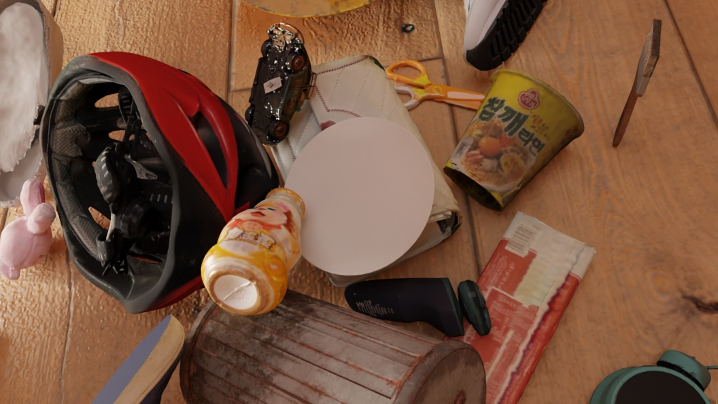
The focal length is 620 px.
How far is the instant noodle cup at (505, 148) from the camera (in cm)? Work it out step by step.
Opposite edges: (457, 186), (555, 89)
True span ≈ 12.9 cm
Span in pixels = √((555 − 457)² + (186 − 89)²) = 138 px
Depth = focal length × true span / span in pixels = 620 × 12.9 / 138 = 58.0 cm
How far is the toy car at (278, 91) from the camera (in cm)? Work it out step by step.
Opposite edges: (295, 27), (266, 145)
True span ≈ 11.0 cm
Span in pixels = √((295 − 266)² + (145 − 27)²) = 122 px
Depth = focal length × true span / span in pixels = 620 × 11.0 / 122 = 55.9 cm
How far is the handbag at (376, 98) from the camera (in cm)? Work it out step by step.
Opposite edges: (312, 67), (419, 253)
True span ≈ 20.6 cm
Span in pixels = √((419 − 312)² + (253 − 67)²) = 215 px
Depth = focal length × true span / span in pixels = 620 × 20.6 / 215 = 59.4 cm
